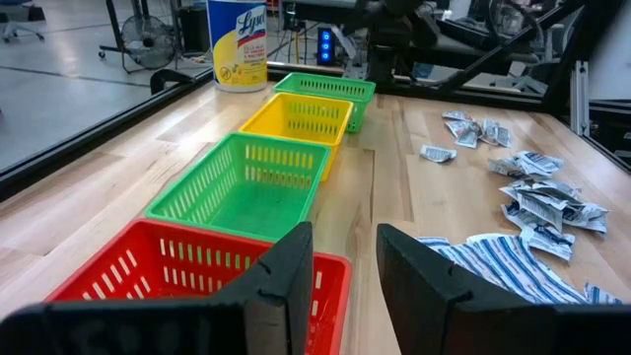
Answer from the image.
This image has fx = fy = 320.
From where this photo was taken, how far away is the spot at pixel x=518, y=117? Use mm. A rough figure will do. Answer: Roughly 636 mm.
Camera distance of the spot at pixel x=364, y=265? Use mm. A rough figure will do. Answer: Its depth is about 284 mm.
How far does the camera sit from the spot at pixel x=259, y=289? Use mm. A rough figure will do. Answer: About 62 mm.
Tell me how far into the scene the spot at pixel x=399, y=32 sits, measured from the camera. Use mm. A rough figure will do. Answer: Estimated at 634 mm.
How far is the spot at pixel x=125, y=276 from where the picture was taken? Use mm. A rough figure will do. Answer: Roughly 213 mm.
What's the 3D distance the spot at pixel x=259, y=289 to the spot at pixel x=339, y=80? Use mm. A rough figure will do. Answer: About 534 mm, straight-line.
